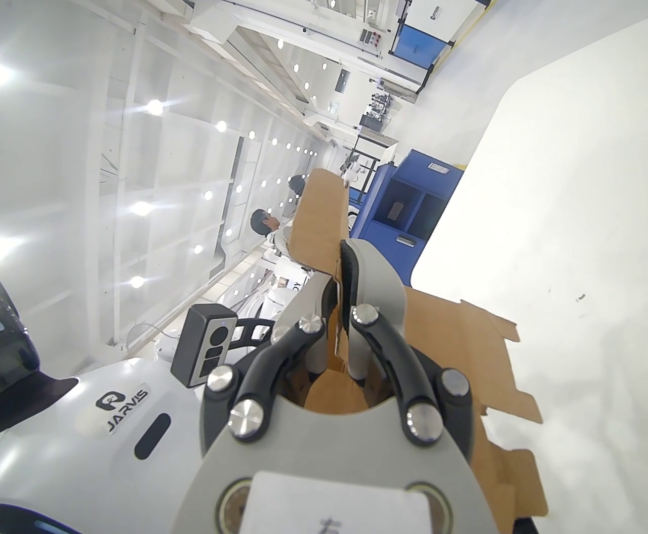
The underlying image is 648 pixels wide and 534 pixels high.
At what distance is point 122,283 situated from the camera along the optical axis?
3739mm

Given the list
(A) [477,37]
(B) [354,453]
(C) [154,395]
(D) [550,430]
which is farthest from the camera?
(A) [477,37]

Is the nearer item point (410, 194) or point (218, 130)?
point (410, 194)

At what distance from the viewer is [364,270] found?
103 mm

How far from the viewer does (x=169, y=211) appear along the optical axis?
4.275 metres

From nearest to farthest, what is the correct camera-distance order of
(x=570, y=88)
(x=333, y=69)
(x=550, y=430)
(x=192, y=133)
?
(x=550, y=430)
(x=570, y=88)
(x=192, y=133)
(x=333, y=69)

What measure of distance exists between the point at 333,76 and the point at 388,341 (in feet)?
25.219

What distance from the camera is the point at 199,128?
435.5 cm

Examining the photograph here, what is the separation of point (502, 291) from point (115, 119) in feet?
15.095

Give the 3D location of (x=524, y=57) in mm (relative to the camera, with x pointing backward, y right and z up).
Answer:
(-1986, 1573, 1667)

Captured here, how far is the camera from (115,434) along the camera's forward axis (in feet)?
0.886

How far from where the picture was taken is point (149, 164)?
11.957ft

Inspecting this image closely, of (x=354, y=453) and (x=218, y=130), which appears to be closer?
(x=354, y=453)

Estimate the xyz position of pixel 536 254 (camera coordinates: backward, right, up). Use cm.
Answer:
(-36.3, 29.6, -0.3)

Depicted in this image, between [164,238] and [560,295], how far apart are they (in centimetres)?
535.8

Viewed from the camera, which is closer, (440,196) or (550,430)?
(550,430)

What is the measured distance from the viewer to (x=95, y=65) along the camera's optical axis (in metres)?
2.551

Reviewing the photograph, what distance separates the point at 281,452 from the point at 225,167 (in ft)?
20.101

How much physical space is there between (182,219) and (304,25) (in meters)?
4.191

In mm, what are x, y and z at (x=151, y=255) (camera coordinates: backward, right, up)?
(-4146, -3375, -46)

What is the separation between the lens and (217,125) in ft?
15.623

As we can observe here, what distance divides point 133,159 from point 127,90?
92.3 cm

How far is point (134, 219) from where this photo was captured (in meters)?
3.673
